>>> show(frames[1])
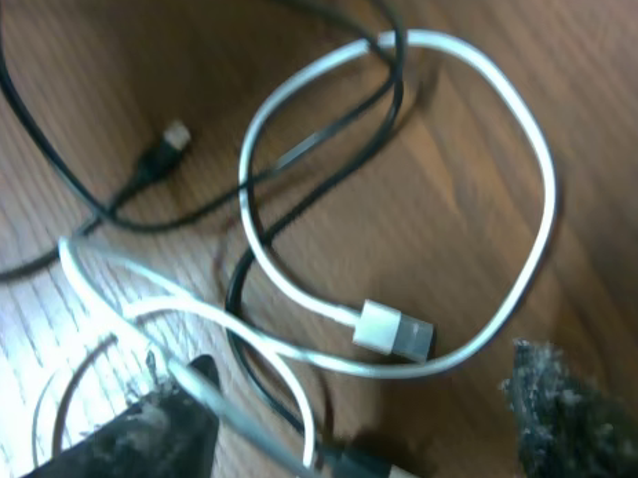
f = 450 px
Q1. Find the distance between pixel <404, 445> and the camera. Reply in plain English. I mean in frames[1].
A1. The camera depth at pixel <404, 445> is 6.0 inches.

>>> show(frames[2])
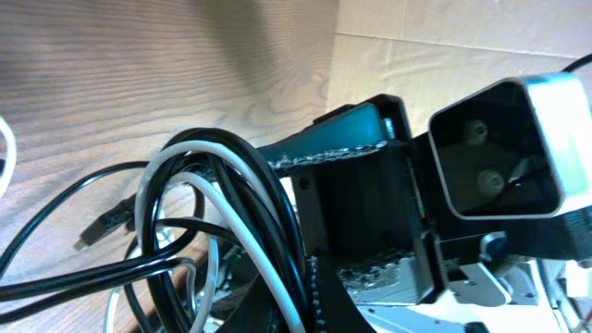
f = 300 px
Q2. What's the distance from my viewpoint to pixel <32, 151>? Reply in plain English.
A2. Pixel <32, 151> has a depth from the camera of 7.6 inches.

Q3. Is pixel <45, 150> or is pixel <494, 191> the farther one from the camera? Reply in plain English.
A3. For pixel <45, 150> versus pixel <494, 191>, the deeper object is pixel <45, 150>.

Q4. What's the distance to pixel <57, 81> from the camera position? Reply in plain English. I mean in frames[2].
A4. From the lens, pixel <57, 81> is about 7.8 inches away.

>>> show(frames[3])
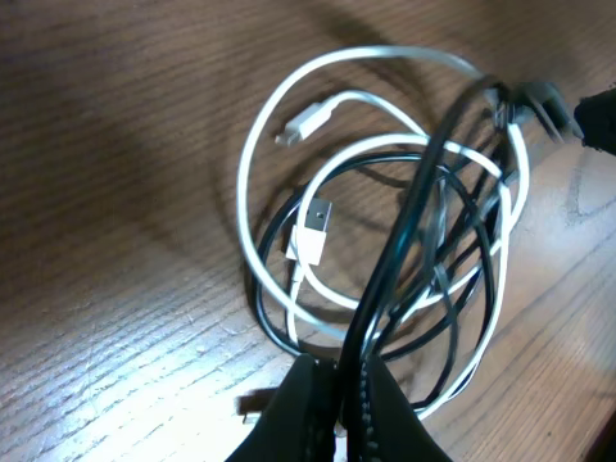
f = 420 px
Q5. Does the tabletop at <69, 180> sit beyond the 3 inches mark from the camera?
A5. Yes

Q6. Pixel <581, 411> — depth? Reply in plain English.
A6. Pixel <581, 411> is at a depth of 10.9 inches.

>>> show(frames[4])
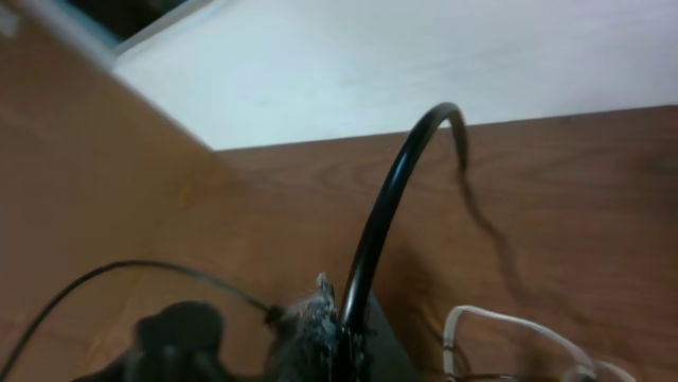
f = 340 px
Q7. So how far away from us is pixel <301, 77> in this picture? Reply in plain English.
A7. Pixel <301, 77> appears at a camera distance of 26.1 inches.

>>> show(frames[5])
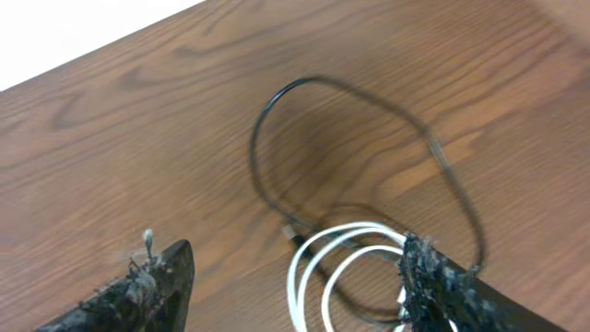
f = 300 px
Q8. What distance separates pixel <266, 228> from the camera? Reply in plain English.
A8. The camera sees pixel <266, 228> at a depth of 11.0 inches.

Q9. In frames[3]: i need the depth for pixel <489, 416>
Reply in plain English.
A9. Pixel <489, 416> has a depth from the camera of 9.0 inches.

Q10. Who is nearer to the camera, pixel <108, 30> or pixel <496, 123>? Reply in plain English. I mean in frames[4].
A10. In the depth comparison of pixel <108, 30> and pixel <496, 123>, the closer one is pixel <496, 123>.

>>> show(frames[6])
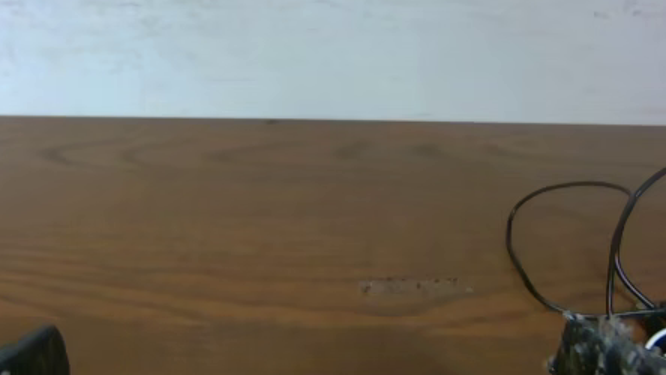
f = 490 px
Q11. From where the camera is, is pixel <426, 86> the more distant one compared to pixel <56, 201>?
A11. Yes

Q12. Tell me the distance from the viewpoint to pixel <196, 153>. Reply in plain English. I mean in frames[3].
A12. The distance from the camera to pixel <196, 153> is 6.0 inches.

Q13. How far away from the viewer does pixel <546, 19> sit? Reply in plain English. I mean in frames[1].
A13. Pixel <546, 19> has a depth from the camera of 7.1 inches.

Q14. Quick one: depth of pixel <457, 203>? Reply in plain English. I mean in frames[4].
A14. From where the picture was taken, pixel <457, 203> is about 21.6 inches away.

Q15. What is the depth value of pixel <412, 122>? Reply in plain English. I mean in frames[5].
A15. The distance between the camera and pixel <412, 122> comes out to 11.9 inches.

